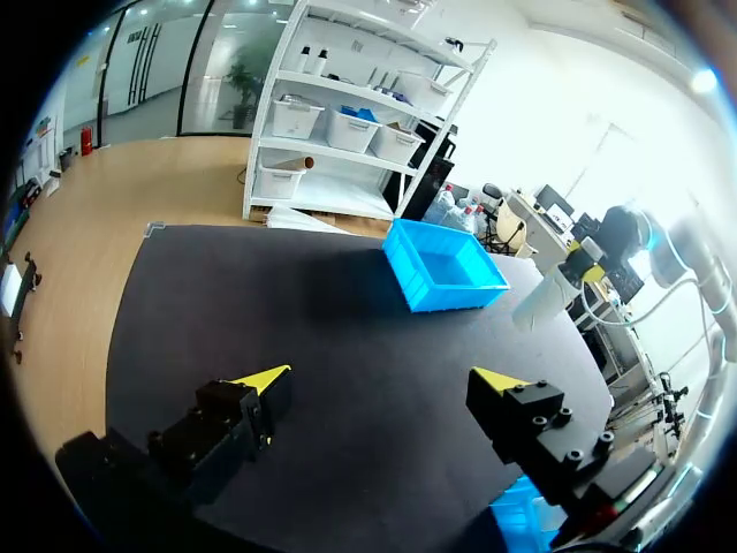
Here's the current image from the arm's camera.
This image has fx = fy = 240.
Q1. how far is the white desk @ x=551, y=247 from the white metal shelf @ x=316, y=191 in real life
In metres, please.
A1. 2.274 metres.

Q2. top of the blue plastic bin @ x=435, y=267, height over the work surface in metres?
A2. 0.072 metres.

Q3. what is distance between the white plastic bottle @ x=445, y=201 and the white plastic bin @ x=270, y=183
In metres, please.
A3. 1.366 metres.

